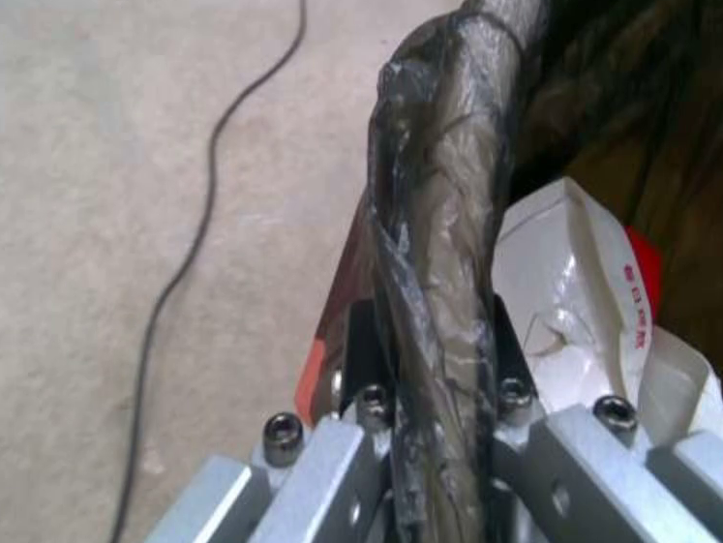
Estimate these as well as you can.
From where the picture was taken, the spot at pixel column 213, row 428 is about 43.3 centimetres away.
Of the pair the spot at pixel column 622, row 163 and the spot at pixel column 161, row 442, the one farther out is the spot at pixel column 161, row 442.
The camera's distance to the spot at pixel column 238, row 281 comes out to 52.5 centimetres.
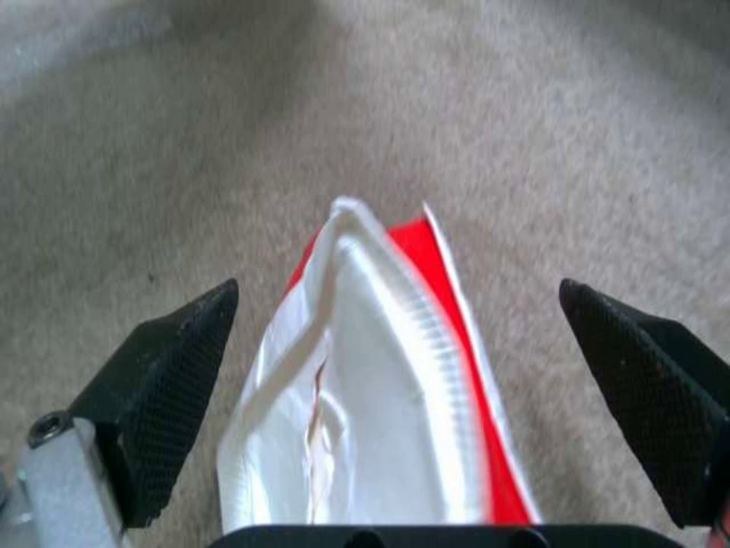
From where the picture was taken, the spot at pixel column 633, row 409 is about 9.0 centimetres away.
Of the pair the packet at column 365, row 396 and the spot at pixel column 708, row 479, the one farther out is the packet at column 365, row 396.
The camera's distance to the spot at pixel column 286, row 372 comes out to 15.0 centimetres.
